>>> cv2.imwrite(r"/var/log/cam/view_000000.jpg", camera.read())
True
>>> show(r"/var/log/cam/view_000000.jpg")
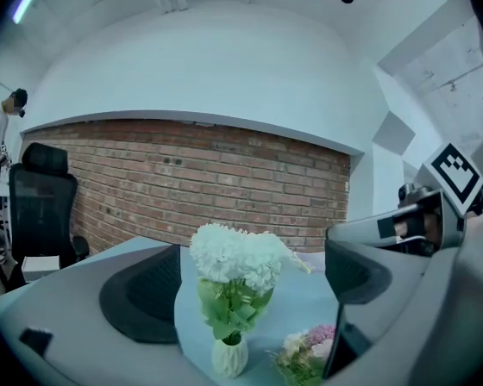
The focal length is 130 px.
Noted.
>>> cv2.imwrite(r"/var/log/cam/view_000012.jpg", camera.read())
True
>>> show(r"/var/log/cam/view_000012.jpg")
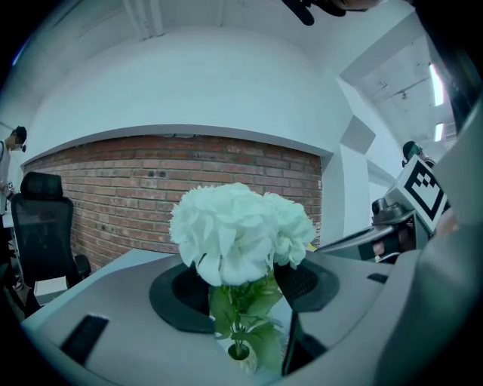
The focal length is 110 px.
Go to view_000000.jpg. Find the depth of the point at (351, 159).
69.2 cm

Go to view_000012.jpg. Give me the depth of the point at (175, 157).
57.6 cm

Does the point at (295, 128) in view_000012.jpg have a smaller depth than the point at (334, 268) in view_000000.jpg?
no

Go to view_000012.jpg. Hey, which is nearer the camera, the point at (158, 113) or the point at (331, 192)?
the point at (158, 113)

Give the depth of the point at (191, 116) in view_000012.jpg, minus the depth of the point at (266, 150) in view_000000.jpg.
-21.7 cm

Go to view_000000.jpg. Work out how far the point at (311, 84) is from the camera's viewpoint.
55.6 cm

